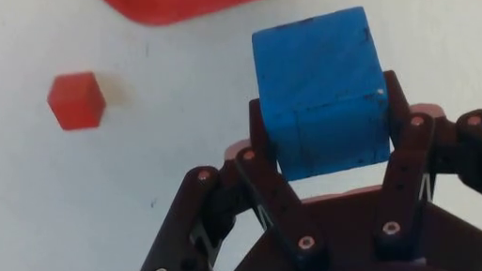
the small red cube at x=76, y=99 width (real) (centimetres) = 4
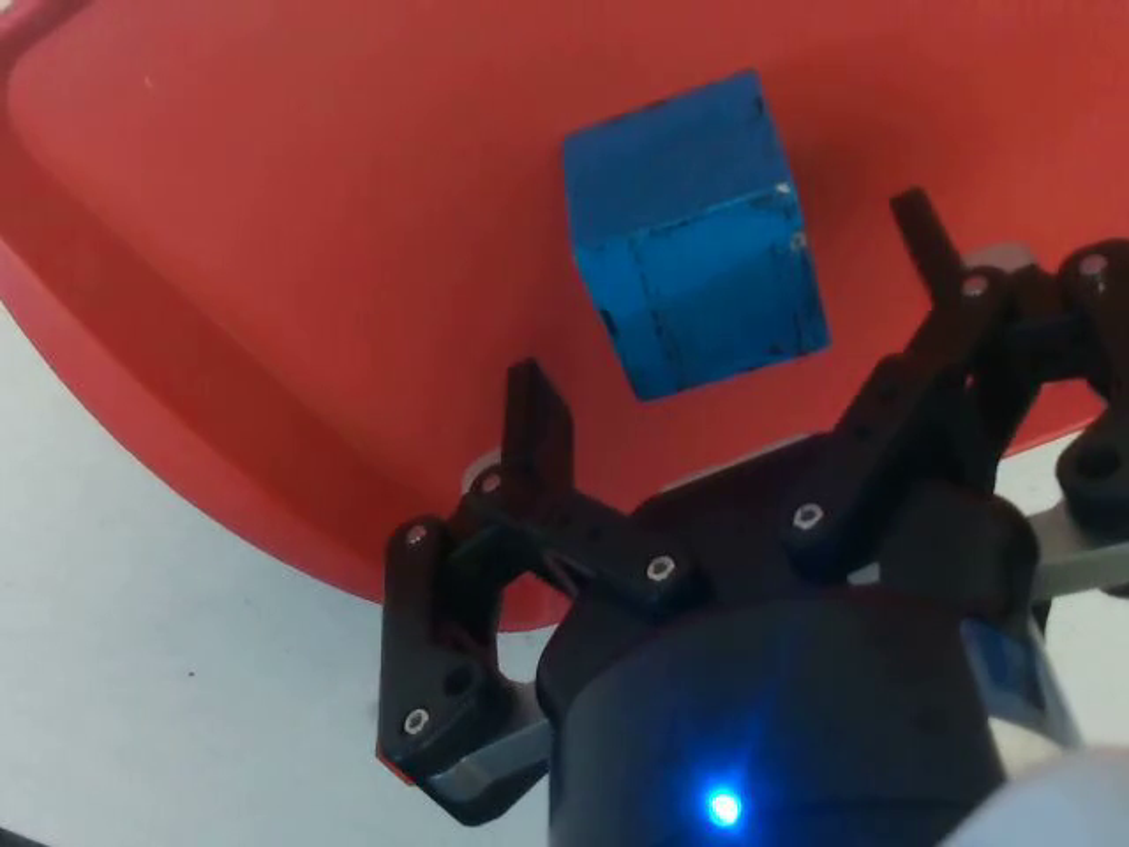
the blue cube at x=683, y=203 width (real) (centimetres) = 5
